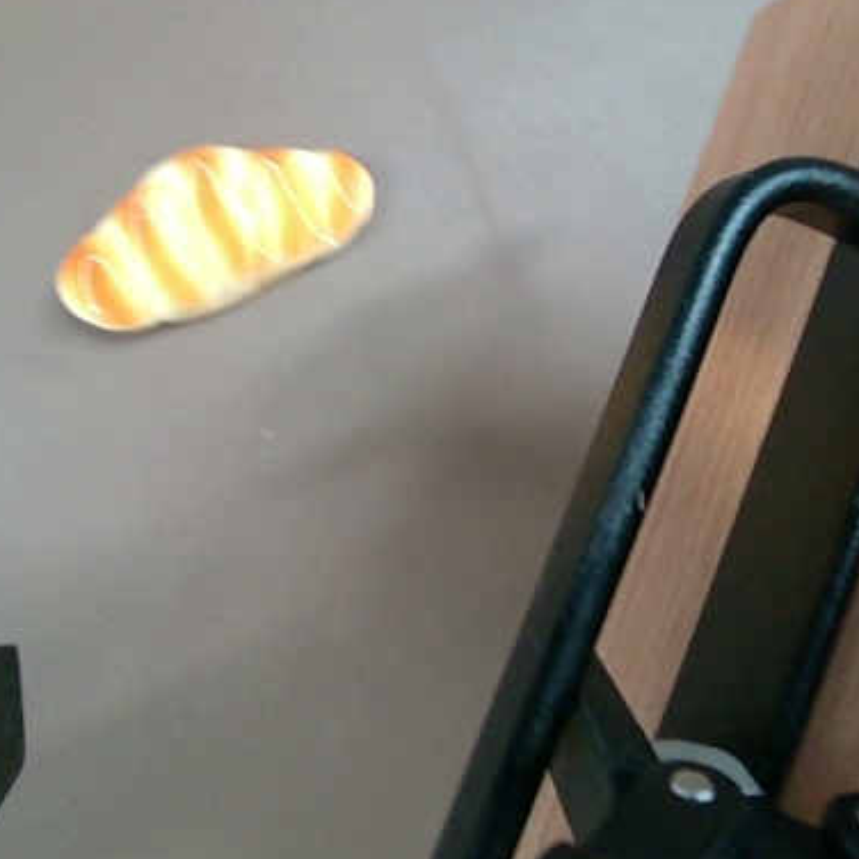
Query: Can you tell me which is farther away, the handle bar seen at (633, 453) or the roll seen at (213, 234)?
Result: My answer is the roll.
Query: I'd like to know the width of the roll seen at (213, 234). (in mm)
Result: Just about 66 mm.
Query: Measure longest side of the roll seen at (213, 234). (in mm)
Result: 133 mm.
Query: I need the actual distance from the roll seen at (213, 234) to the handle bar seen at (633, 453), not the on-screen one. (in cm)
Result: About 26 cm.
